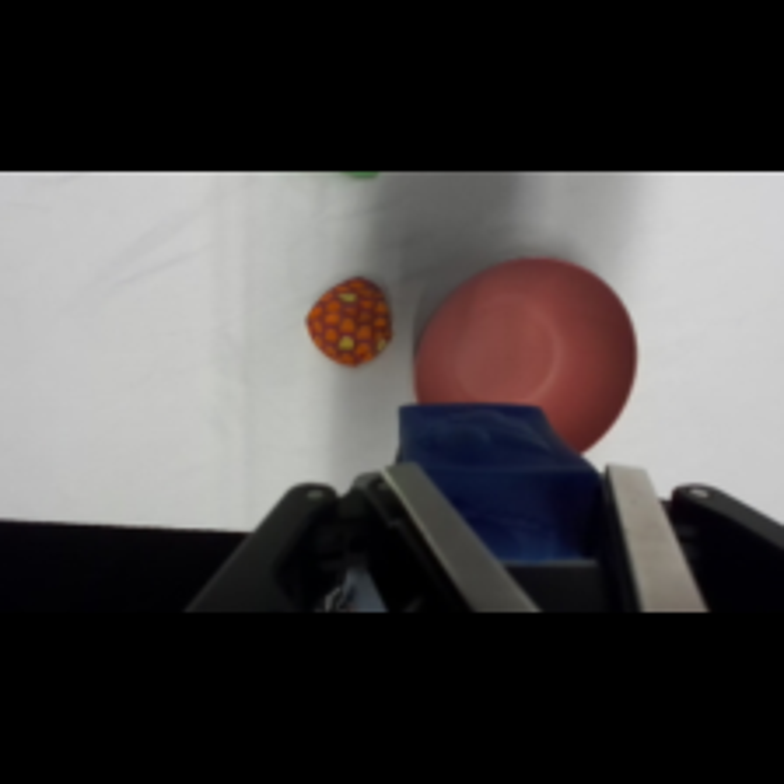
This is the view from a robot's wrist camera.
Would swinging the camera right bring the pink bowl seen at x=530, y=348 closer to the middle of the image?
=> Yes
After rotating this photo by 360 degrees, is the blue cube seen at x=495, y=477 to the left or right of the orange patterned ball?
=> Right
Would moving the blue cube seen at x=495, y=477 a bit to the right, as the camera sees it, bring it sideways closer to the orange patterned ball?
=> No
